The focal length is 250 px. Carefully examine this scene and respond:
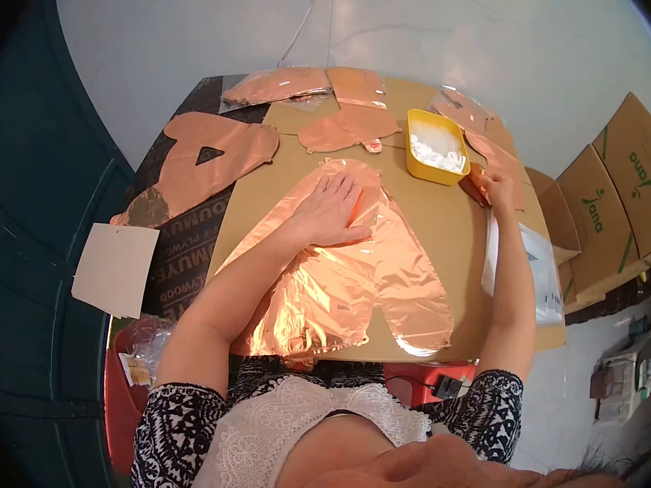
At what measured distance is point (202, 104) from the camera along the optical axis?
23.29 inches

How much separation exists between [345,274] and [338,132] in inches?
13.01

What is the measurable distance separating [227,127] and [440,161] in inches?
19.97

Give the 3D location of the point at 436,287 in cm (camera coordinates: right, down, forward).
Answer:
(18.6, 7.4, 38.8)

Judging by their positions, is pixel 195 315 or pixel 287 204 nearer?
pixel 195 315

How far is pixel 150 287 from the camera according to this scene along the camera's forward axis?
1.234ft

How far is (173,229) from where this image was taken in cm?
42.4

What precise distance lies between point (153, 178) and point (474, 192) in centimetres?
73.7

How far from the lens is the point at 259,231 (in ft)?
1.38

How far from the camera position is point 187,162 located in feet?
1.63

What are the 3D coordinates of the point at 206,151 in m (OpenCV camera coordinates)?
(-0.281, -0.215, 0.510)

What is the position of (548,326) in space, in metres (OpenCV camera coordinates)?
(0.475, 0.179, 0.352)

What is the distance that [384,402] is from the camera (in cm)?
27.6

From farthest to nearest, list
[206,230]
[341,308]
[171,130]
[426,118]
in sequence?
[171,130] > [426,118] > [206,230] > [341,308]

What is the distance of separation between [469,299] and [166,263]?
55.5 cm

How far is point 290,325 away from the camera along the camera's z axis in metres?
0.35

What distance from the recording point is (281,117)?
0.55 metres

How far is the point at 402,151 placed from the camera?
52.9cm

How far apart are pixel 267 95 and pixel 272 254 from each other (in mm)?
484

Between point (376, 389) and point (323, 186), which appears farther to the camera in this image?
point (323, 186)

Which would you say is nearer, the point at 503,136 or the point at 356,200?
the point at 356,200

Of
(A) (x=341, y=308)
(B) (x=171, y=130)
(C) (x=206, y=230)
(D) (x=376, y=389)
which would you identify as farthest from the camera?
(B) (x=171, y=130)

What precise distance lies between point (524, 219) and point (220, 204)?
694 millimetres
